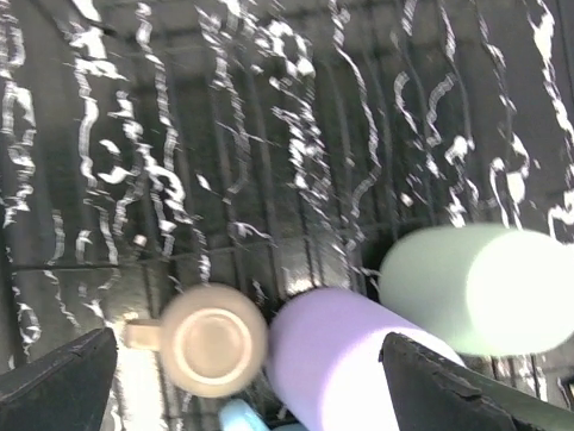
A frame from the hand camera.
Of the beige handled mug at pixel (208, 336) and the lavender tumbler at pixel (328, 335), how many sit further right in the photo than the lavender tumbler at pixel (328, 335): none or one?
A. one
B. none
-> B
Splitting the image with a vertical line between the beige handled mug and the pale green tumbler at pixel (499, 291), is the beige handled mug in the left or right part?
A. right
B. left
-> B
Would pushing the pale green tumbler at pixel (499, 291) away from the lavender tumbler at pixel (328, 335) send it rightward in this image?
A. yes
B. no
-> A
